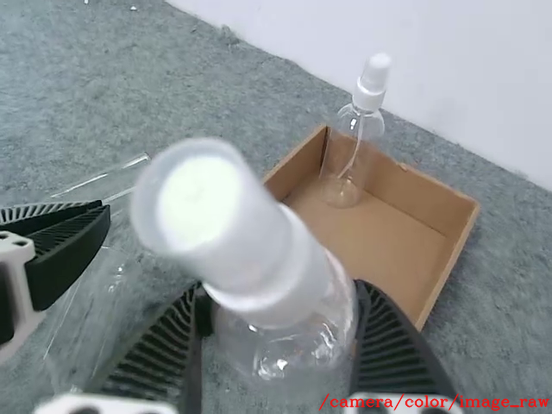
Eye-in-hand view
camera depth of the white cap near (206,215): 2.8 inches
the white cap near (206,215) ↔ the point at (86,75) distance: 19.0 inches
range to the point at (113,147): 15.6 inches
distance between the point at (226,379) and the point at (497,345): 8.3 inches
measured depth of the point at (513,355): 12.0 inches
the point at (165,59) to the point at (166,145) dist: 6.4 inches
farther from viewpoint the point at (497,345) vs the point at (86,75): the point at (86,75)
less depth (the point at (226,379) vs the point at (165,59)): the point at (226,379)
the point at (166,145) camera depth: 16.0 inches
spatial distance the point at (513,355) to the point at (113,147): 15.9 inches
